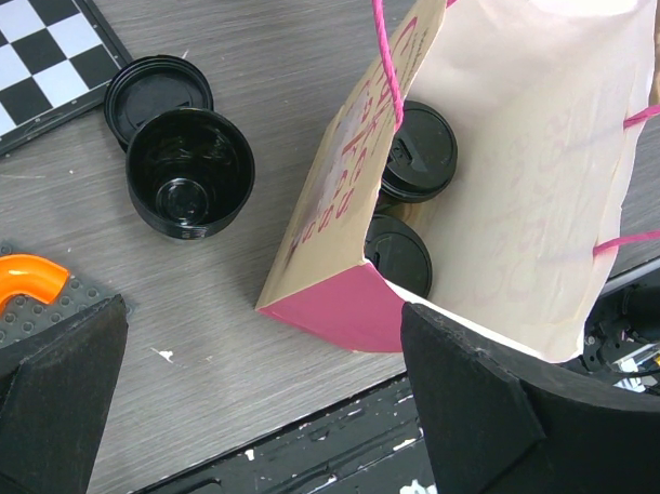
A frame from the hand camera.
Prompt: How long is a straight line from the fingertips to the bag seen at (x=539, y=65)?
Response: 28.9 cm, roughly.

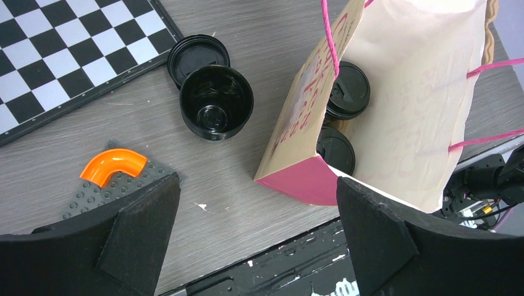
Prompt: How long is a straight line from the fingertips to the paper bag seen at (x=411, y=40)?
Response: 28.6 cm, roughly.

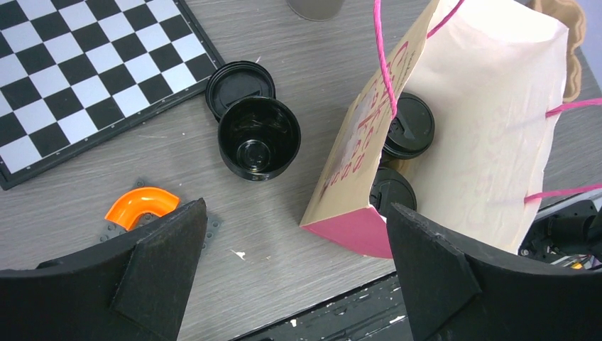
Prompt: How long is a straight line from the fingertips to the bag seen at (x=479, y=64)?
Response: 27.9 cm, roughly.

